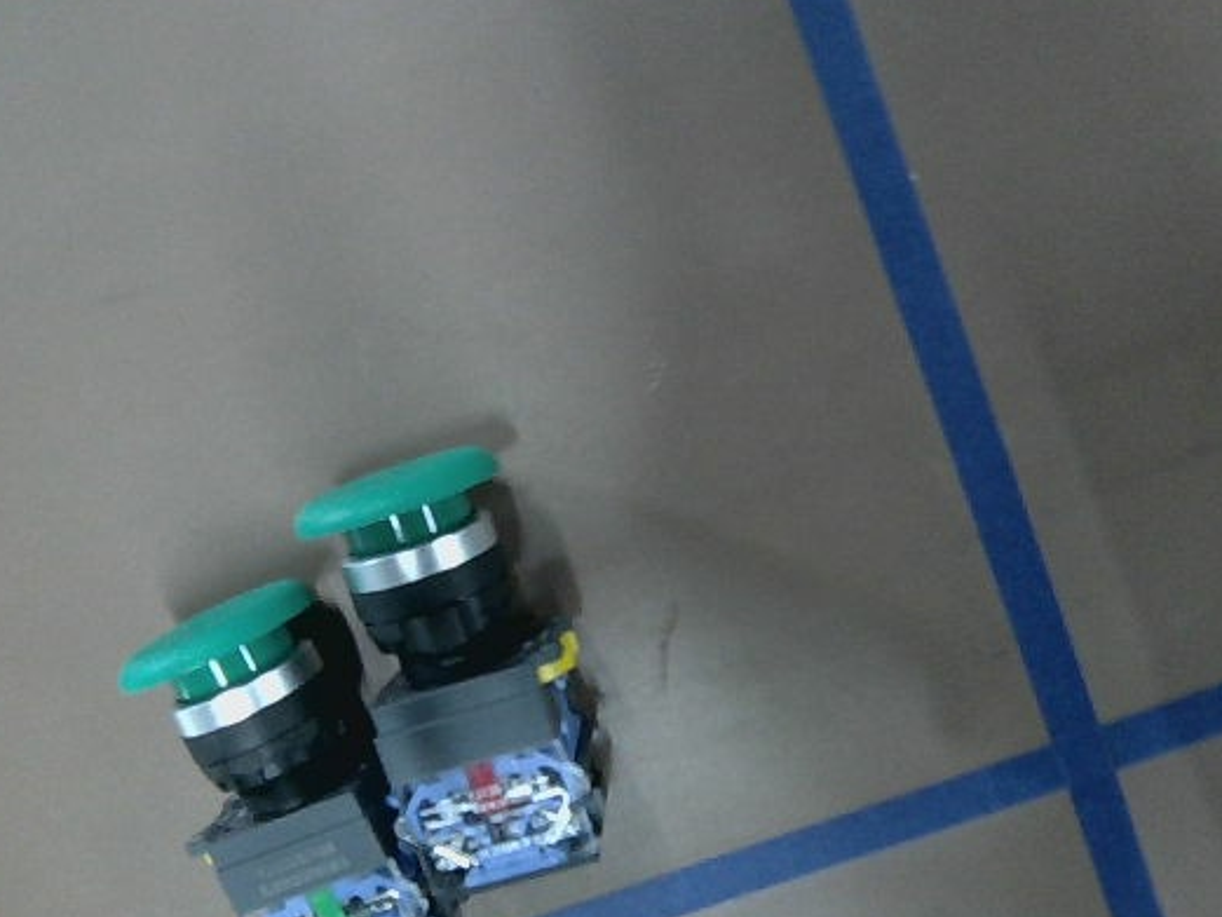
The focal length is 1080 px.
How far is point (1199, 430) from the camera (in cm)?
20.7
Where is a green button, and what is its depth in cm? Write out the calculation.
Position in the image: (238, 639)
Edge pixels: (131, 693), (313, 601)
Apparent span = sqrt((313 - 131)^2 + (693 - 601)^2) = 204 px
True span ≈ 3.5 cm
Distance from the camera = focal length * true span / apparent span = 1080 * 3.5 / 204 = 18.5 cm
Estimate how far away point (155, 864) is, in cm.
23.7
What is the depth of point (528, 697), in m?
0.194
